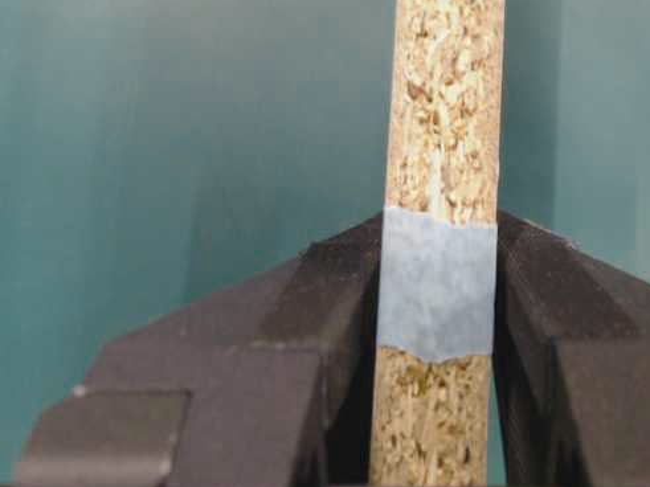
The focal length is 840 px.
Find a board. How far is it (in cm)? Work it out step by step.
Location: (449, 64)
Edge pixels: (385, 186), (497, 190)
Size in pixels = √((497 - 385)² + (190 - 186)²) = 112 px
Real size ≈ 1.4 cm
Depth = focal length × real size / size in pixels = 840 × 1.4 / 112 = 10.5 cm
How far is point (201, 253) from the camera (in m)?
0.130
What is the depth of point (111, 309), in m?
0.128
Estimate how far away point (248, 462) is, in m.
0.064
